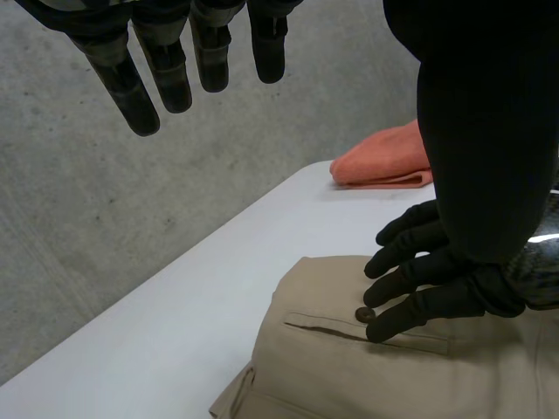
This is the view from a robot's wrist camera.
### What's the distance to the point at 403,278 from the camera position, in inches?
9.0 in

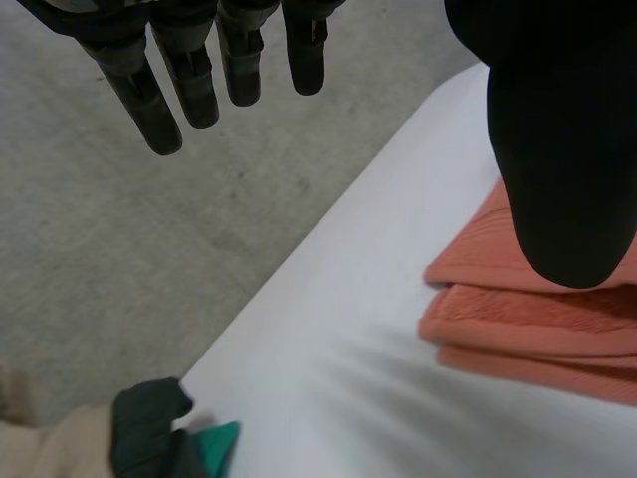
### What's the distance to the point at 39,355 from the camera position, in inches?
22.2 in

